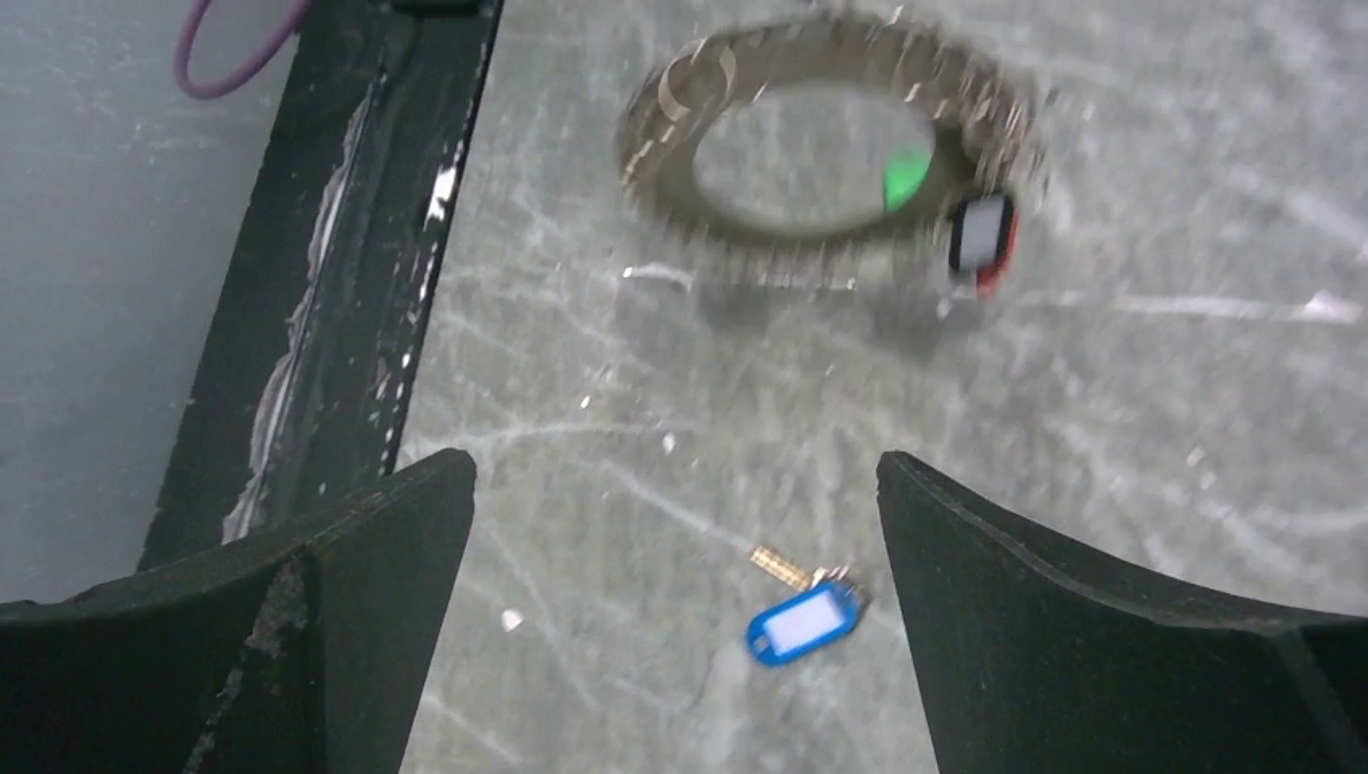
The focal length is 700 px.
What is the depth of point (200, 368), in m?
0.36
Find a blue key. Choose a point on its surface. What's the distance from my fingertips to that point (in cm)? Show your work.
Where the fingertips would meet: pixel (669, 471), depth ≈ 14.9 cm
Blue key: pixel (813, 620), depth ≈ 29.3 cm
Ahead = object depth − fingertip depth = 29.3 − 14.9 = 14.4 cm
Right of the fingertips ≈ 5.5 cm
Down from the fingertips ≈ 8.0 cm
Distance = √(ahead² + right² + down²) = √(14.4² + 5.5² + 8.0²) = 17.4 cm
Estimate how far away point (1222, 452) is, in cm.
29.6
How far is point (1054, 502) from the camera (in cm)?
29.9
